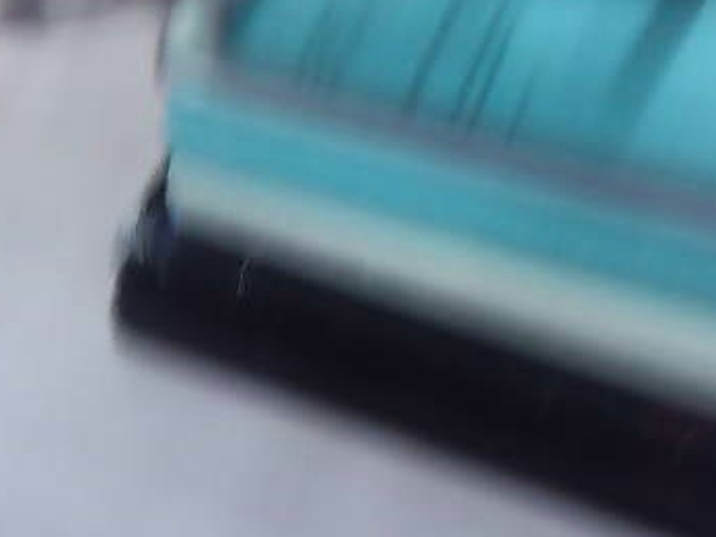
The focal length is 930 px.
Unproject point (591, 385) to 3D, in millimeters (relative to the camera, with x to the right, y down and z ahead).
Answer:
(85, 42, 333)

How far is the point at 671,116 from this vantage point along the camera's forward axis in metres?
0.345

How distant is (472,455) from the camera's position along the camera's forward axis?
1.169 feet

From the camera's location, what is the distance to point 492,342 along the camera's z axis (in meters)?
0.346

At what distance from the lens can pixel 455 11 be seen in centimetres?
39.0

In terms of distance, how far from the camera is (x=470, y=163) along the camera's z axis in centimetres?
33.1

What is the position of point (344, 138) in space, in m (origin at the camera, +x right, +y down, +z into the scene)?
(-0.005, -0.047, 0.343)

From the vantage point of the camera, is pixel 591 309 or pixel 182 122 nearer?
pixel 591 309

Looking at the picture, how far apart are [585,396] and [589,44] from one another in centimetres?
14.0

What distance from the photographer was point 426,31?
383 millimetres

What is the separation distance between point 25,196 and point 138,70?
0.103 m

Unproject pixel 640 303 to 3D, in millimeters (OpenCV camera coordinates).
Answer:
(98, 12, 318)

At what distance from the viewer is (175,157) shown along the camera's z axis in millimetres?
366

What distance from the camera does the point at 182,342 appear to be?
0.390 meters

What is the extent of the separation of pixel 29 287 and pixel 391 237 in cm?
19.1

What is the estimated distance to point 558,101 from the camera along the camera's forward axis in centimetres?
35.4

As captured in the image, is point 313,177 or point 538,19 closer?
point 313,177

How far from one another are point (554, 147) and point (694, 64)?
71 millimetres

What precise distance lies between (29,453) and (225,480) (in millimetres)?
82

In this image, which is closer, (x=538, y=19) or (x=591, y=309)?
(x=591, y=309)

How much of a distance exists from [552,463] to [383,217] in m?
0.111
